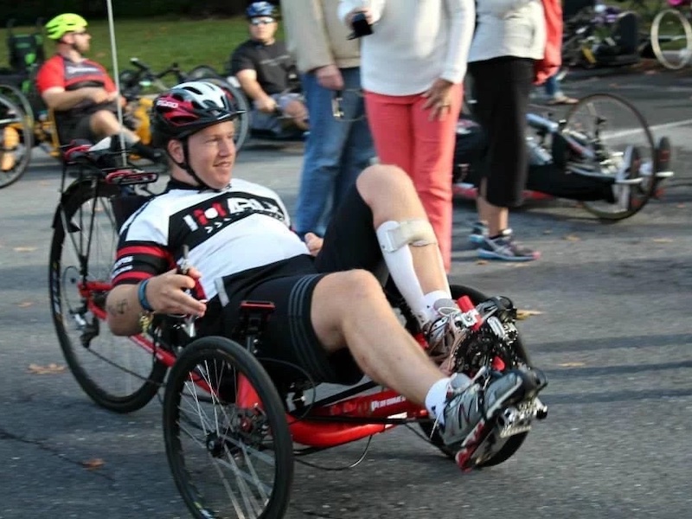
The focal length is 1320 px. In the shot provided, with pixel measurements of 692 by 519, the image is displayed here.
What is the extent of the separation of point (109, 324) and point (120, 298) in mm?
172

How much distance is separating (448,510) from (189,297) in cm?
97

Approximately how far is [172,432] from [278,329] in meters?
0.43

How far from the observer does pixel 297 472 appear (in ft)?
13.9

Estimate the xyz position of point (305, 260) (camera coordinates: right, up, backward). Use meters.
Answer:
(-0.13, 0.00, -4.23)

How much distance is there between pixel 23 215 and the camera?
352 inches

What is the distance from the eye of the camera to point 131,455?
4442 mm

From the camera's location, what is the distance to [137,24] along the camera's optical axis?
2470 centimetres

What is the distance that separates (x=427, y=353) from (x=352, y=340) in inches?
10.0

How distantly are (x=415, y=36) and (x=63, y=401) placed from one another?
2.09m

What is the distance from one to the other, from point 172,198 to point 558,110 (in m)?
8.25

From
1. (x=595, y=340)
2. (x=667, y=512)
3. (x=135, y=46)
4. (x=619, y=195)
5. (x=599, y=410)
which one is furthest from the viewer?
(x=135, y=46)

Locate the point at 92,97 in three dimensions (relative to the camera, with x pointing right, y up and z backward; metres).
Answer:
(-1.94, 1.24, -10.11)

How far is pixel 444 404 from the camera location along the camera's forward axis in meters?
3.46

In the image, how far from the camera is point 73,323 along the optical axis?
16.9 feet

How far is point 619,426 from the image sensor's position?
445 centimetres

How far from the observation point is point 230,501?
3.84m

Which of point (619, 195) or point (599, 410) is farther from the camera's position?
point (619, 195)

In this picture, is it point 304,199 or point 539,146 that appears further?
point 539,146

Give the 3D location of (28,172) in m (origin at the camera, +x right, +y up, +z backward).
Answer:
(-2.59, 0.71, -10.80)

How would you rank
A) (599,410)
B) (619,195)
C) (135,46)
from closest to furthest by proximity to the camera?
(599,410) < (619,195) < (135,46)

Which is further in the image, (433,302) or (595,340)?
(595,340)

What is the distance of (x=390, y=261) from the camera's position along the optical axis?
156 inches
